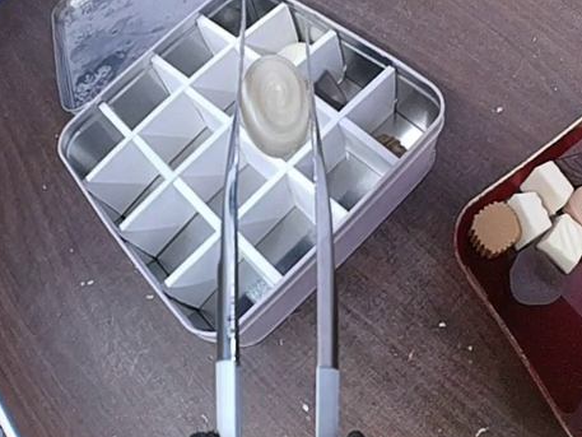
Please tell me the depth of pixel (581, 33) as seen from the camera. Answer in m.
I'd say 0.279 m.
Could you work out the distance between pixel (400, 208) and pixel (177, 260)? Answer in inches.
5.7 in
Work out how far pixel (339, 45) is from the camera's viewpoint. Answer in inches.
It's roughly 10.3 in from the lens.
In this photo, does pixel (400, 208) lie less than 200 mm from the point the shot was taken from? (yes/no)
no
